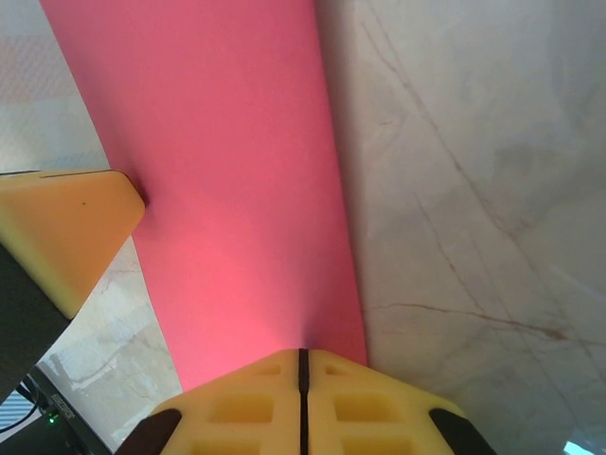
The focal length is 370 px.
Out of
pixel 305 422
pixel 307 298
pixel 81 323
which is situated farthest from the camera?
pixel 81 323

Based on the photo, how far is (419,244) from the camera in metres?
0.063

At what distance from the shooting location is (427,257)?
6.3cm

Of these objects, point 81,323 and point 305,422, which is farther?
point 81,323

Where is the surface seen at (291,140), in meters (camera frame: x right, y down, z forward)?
(-0.001, -0.017, 0.070)

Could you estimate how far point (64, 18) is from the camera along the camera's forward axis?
106 millimetres

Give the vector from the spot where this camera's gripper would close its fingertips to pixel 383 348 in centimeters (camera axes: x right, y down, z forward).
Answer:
(1.6, -1.0, -1.5)

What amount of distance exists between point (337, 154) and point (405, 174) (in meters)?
0.013

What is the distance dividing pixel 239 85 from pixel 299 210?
0.090 feet

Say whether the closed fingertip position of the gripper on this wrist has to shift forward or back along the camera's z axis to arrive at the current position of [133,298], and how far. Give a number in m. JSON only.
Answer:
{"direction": "forward", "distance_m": 0.065}

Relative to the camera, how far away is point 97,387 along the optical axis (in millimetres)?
274

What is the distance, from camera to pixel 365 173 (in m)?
0.065

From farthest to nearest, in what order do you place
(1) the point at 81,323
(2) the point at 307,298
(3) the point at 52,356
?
(3) the point at 52,356 → (1) the point at 81,323 → (2) the point at 307,298

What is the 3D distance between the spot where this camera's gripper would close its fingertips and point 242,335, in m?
0.025

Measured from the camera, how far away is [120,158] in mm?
117

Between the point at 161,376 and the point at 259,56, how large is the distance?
15.7 centimetres

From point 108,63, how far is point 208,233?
0.177ft

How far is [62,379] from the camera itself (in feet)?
1.185

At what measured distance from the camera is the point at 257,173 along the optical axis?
8.0 cm

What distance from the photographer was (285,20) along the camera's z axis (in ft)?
0.204

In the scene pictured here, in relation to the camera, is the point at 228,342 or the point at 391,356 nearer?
the point at 391,356

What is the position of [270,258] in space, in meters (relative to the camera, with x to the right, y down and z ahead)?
(-0.007, 0.007, 0.088)

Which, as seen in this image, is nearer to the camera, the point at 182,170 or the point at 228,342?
the point at 182,170

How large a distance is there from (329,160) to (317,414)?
1.70 inches

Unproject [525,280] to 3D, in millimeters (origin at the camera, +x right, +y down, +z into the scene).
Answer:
(34, 8, 54)

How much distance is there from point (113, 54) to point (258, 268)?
0.068 metres

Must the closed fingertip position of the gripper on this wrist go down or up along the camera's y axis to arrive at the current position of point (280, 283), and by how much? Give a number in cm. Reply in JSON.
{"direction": "up", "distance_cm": 2.2}
